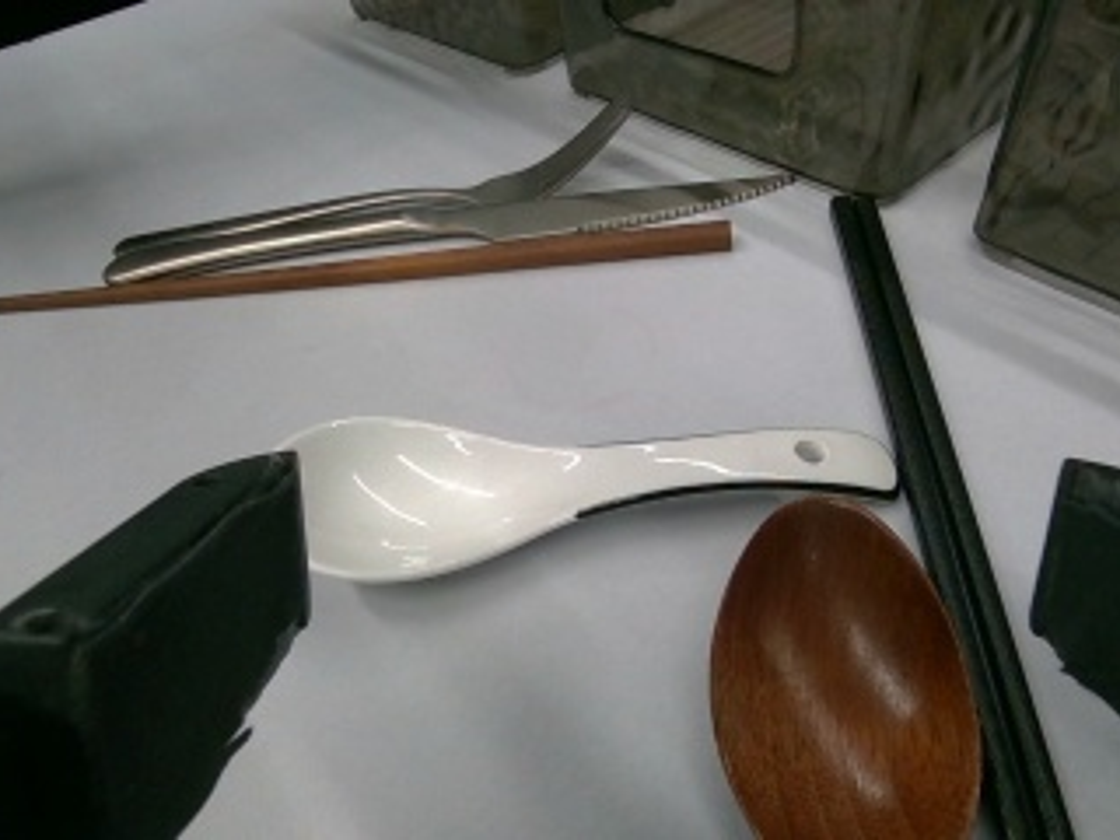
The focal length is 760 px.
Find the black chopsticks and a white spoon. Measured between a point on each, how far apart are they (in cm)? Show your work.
Black chopsticks: pixel (939, 491), depth ~ 15.6 cm
White spoon: pixel (551, 484), depth ~ 16.0 cm
Difference across the image ~ 8.0 cm
Depth difference = 16.0 - 15.6 = 0.4 cm
Distance = sqrt(difference across the image**2 + depth difference**2) = sqrt(8.0**2 + 0.4**2) = 8.0 cm
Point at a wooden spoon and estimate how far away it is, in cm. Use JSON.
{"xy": [838, 677], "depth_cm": 12.8}
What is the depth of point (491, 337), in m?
0.213
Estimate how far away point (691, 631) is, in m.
0.146
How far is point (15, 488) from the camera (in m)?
0.202
